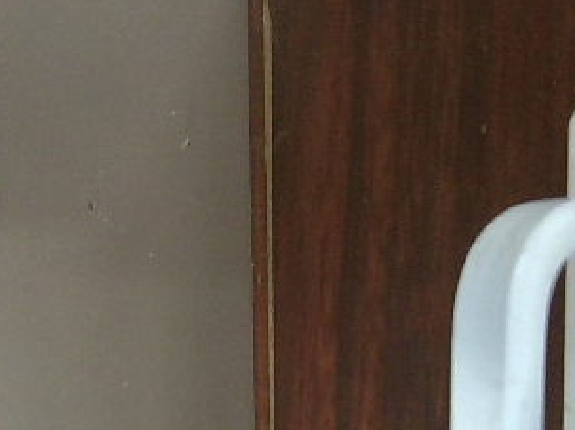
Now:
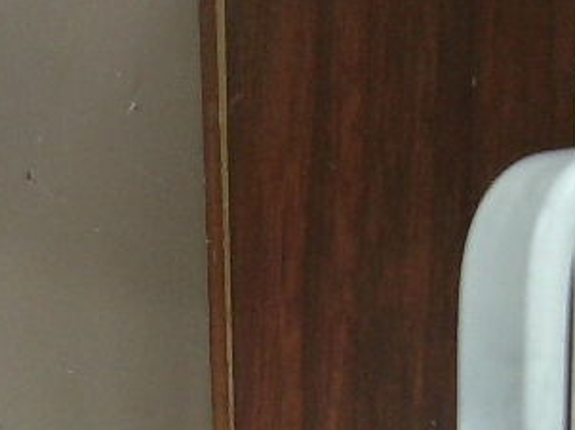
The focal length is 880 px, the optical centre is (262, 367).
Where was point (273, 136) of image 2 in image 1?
[312, 170]
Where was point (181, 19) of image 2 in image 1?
[231, 62]
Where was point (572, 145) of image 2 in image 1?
[563, 191]
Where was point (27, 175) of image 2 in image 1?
[89, 206]
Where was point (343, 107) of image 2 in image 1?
[375, 147]
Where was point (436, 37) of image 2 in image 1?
[456, 87]
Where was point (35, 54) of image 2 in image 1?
[98, 96]
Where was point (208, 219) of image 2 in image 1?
[254, 245]
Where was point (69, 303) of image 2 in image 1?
[125, 322]
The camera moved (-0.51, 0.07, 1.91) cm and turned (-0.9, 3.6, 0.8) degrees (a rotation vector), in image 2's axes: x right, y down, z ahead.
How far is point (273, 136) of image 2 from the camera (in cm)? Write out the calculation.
Same point in image 1: (312, 170)
Lens distortion: small
Corrected for the turn = (312, 170) rotated by (0.9, -3.6, -0.8) degrees = (254, 155)
Shift in x = 254 - 273 = -19 px
Pixels from centre = 254 - 262 = -8 px
Depth = (focal length × move right - pixels from centre × move ahead) / shift = (880 × (-0.51) - (-8) × 1.91) / (-19) = (-448.8 - (-15.28)) / (-19) = -433.52 / (-19) = 22.8 cm
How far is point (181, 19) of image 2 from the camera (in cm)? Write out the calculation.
Same point in image 1: (231, 62)
Lens distortion: small
Corrected for the turn = (231, 62) rotated by (0.9, -3.6, -0.8) degrees = (171, 46)
Shift in y = 46 - 19 = 27 px
Pixels from centre = 46 - 367 = -321 px
Depth = (focal length × move down - pixels from centre × move ahead) / shift = (880 × 0.07 - (-321) × 1.91) / 27 = (61.6 - (-613.11)) / 27 = 674.71 / 27 = 25.0 cm
